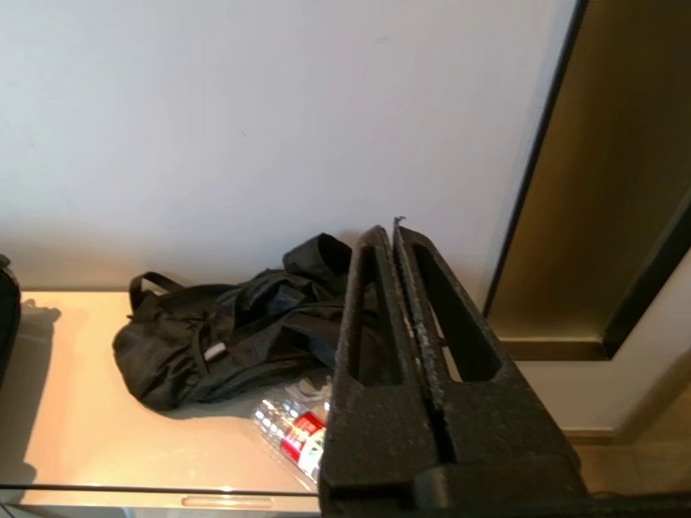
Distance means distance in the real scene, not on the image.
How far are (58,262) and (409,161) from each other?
65.0cm

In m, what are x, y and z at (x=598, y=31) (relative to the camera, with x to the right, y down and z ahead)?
(0.273, -0.247, 0.508)

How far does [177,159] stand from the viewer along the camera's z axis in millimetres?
643

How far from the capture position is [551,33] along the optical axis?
0.51m

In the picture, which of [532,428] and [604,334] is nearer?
[532,428]

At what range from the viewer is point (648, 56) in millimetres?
531

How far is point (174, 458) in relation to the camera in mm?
637

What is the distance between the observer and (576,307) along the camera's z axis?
91.5 cm

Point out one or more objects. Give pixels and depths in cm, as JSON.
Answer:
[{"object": "black bag", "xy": [225, 338], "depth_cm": 66.2}]

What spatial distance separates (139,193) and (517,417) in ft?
2.34

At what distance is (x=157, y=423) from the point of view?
0.67m

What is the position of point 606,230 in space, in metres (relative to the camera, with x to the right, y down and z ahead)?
(0.414, -0.045, 0.746)

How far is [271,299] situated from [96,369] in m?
0.32

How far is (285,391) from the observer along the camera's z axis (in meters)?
0.64

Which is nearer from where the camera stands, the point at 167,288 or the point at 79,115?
the point at 79,115

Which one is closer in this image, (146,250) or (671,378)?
(146,250)

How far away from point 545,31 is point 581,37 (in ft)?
0.14

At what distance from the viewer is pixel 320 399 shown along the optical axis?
0.63m
